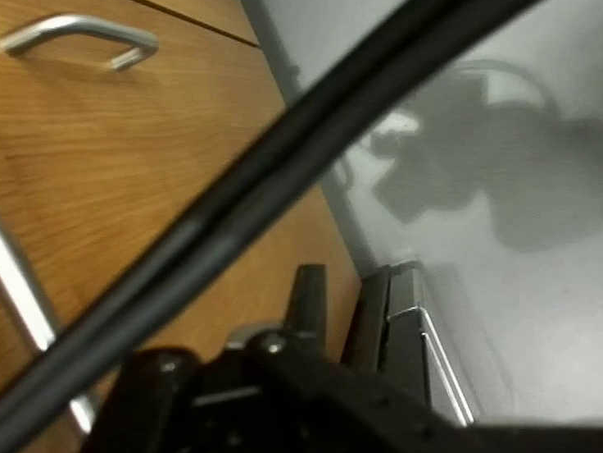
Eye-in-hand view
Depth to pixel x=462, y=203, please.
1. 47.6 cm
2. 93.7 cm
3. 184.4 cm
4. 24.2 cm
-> 2.
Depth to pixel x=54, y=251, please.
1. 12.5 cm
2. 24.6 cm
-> 2.
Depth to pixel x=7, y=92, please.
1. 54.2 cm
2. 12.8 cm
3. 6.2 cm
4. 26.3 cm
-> 4.
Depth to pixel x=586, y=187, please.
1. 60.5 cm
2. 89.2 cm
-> 2.
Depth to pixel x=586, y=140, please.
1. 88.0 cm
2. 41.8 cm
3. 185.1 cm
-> 1.
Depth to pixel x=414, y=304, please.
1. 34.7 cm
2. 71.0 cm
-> 2.
